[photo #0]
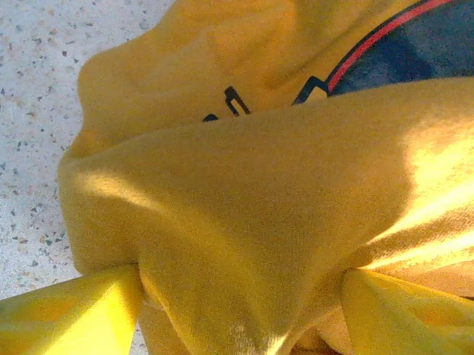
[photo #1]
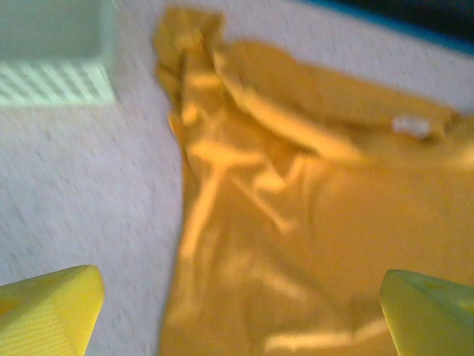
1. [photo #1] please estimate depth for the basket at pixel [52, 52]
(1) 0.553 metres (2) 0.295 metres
2
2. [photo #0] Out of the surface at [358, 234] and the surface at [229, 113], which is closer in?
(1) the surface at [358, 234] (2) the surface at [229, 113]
1
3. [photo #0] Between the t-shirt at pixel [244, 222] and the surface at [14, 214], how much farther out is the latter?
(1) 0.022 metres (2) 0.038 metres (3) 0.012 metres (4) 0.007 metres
2
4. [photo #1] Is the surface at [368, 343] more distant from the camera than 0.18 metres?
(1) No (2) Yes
2
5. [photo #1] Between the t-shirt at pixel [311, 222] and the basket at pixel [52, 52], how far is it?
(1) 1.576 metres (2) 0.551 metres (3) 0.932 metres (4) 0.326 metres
4
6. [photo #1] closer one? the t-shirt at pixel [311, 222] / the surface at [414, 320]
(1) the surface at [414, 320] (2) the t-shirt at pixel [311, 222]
1
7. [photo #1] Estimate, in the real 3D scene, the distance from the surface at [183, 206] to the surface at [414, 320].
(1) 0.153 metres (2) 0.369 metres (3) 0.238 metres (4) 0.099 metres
3
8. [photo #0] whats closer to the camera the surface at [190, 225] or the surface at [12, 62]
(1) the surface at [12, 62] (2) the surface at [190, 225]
2
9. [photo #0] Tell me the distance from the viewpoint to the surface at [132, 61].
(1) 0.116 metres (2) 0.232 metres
1
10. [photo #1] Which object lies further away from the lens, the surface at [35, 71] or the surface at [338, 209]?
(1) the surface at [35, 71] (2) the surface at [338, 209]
2
